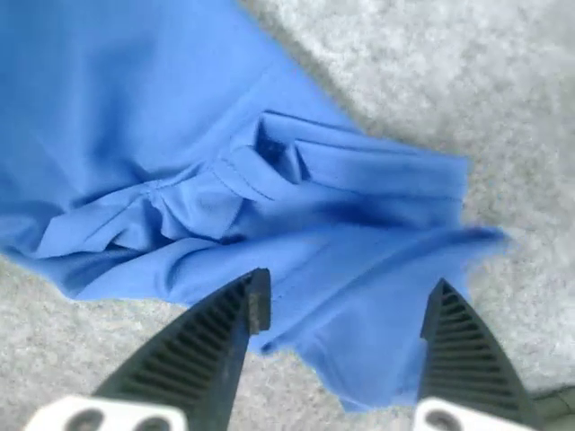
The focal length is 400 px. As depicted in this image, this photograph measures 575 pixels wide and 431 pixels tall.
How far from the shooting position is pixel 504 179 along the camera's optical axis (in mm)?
175

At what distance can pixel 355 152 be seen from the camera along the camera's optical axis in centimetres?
15.7

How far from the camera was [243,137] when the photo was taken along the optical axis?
0.15 meters

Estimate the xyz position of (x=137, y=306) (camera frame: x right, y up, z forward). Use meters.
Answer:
(-0.083, -0.047, 0.211)

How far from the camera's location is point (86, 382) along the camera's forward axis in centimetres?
23.7

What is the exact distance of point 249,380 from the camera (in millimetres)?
232

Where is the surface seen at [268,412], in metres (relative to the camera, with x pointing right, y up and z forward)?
(-0.017, -0.118, 0.243)

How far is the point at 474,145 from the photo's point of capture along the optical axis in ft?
0.56

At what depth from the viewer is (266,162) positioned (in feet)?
0.51

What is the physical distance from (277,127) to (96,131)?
7.1cm

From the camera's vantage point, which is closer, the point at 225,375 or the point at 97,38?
the point at 225,375

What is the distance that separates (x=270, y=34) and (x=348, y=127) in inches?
1.76

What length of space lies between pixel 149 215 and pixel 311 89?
0.271 feet

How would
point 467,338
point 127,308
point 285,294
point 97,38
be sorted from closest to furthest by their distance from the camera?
point 467,338 < point 97,38 < point 285,294 < point 127,308

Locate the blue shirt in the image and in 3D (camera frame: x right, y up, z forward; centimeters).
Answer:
(179, 135), at (-4.6, 3.2, 16.0)

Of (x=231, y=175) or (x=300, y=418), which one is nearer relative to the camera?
(x=231, y=175)

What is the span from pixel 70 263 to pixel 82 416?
116mm

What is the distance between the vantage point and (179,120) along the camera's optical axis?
158 mm
